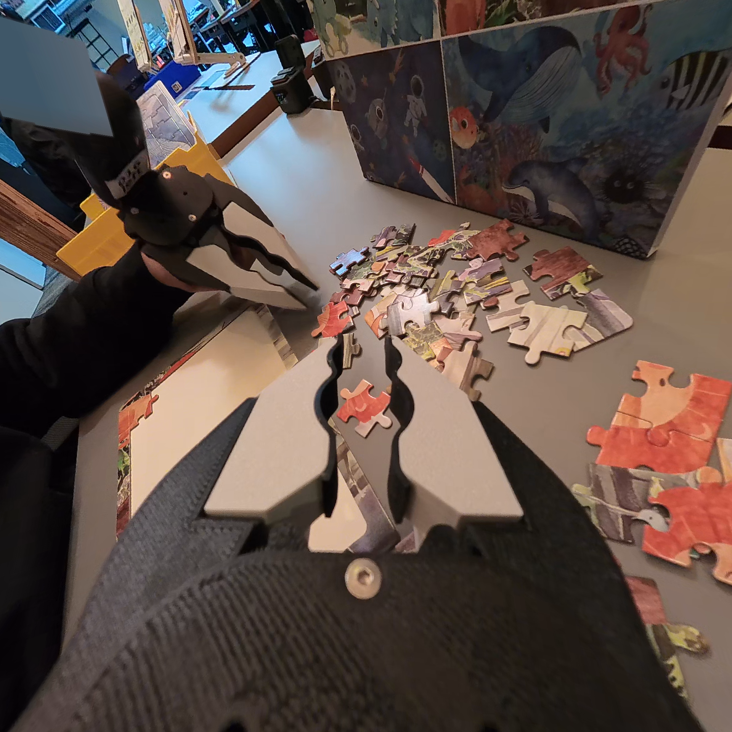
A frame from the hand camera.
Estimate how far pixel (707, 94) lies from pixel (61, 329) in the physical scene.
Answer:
527 mm
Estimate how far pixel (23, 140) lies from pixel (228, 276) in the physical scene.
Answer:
1911 mm
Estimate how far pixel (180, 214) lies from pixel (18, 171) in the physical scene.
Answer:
2612 mm
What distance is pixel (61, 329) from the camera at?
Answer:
342 mm
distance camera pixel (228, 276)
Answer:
255 mm
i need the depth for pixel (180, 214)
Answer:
251 mm
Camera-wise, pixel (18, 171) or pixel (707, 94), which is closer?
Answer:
pixel (707, 94)
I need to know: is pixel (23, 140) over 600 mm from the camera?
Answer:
yes
